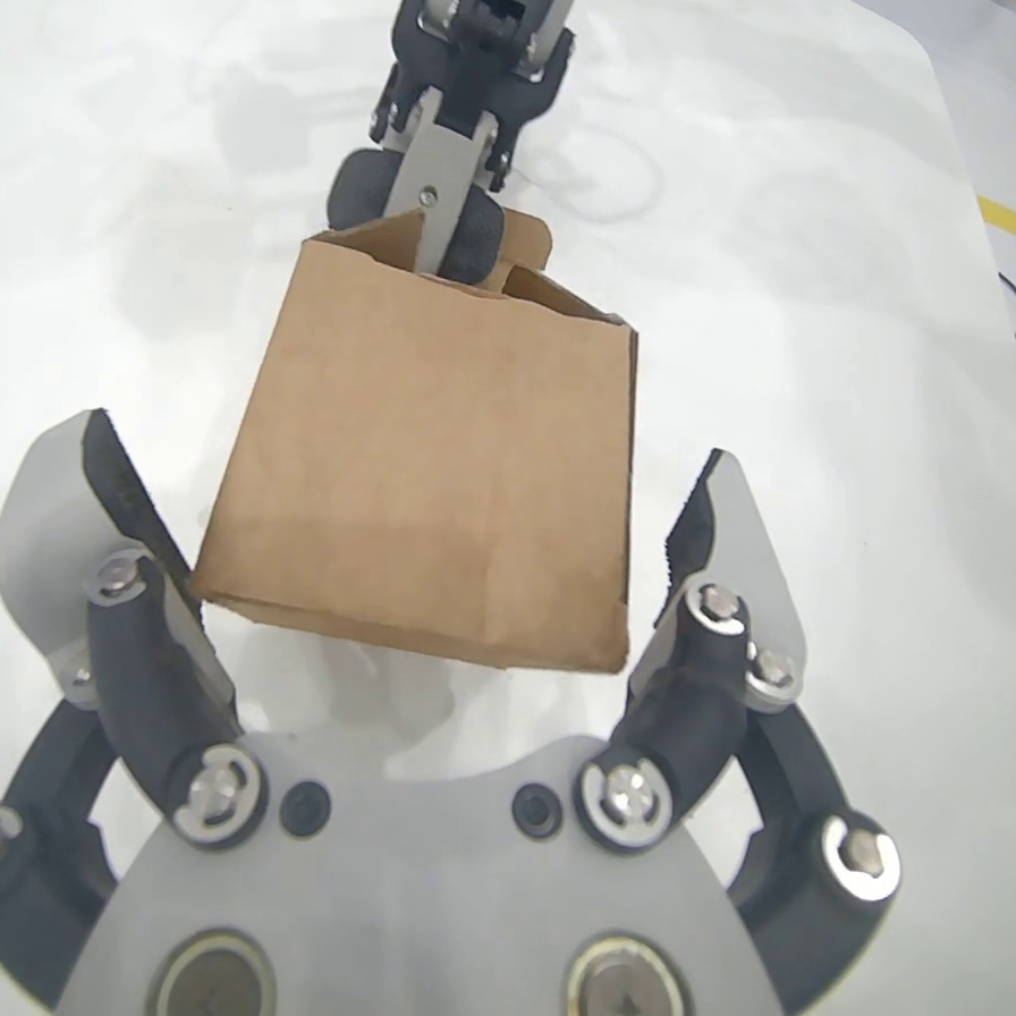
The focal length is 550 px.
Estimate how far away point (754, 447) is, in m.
0.22
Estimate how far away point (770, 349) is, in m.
0.24
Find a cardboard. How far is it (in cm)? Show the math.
Position in the image: (428, 482)
Edges: (252, 393), (629, 461)
Apparent size = √((629 - 252)² + (461 - 393)²) = 383 px
True size ≈ 7.8 cm
Distance = focal length · true size / apparent size = 550 · 7.8 / 383 = 11.2 cm
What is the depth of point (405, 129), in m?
0.17
